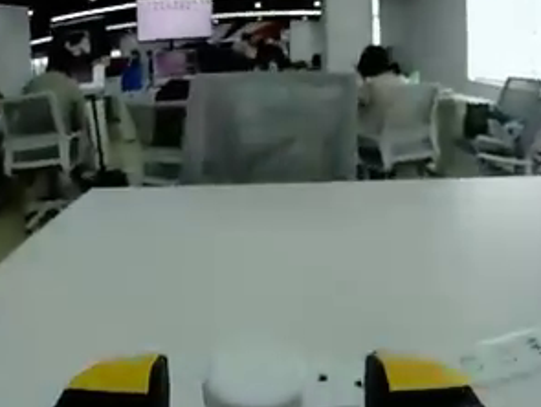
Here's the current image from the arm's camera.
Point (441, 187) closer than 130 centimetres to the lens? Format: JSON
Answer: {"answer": true}
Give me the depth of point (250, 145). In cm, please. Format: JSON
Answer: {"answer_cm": 96.3}
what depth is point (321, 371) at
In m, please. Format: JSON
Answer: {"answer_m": 0.327}
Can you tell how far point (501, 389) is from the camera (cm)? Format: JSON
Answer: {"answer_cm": 26.3}
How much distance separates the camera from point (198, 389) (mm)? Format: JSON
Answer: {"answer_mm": 318}
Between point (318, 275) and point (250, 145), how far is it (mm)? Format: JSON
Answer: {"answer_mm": 553}
